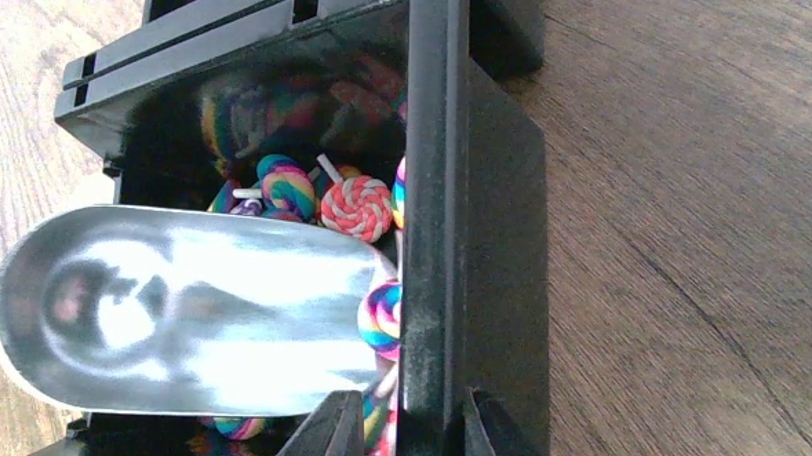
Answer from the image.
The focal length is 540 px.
The axial distance from the jaws to the scoop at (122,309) is 58 mm.
Seen from the wrist camera, the scoop is offset from the fingertips by 83 mm to the left.
